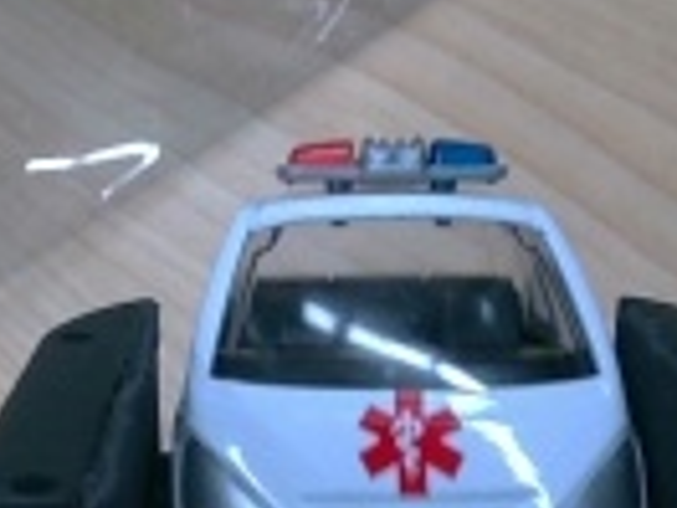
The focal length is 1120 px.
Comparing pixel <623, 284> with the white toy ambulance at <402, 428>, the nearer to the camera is the white toy ambulance at <402, 428>.
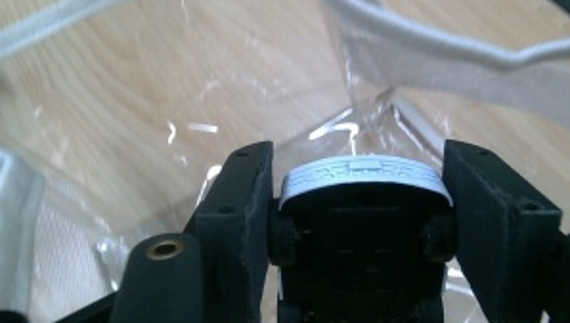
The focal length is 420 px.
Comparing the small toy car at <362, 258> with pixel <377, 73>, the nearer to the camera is the small toy car at <362, 258>.
